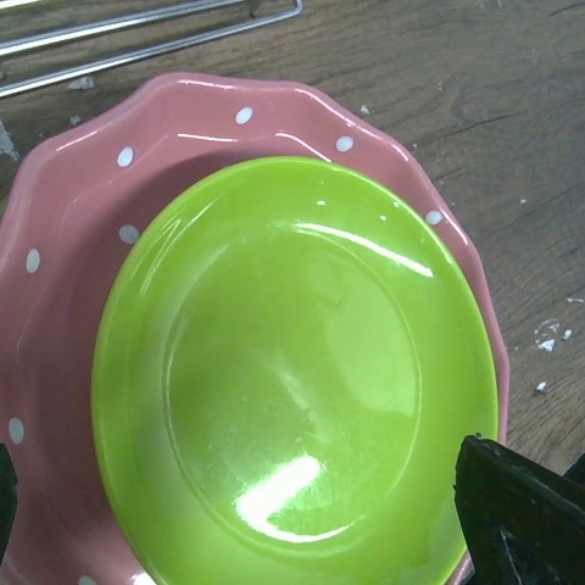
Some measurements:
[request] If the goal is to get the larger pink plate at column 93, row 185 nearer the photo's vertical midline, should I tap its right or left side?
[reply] left
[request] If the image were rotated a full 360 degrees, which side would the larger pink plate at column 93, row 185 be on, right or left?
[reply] left
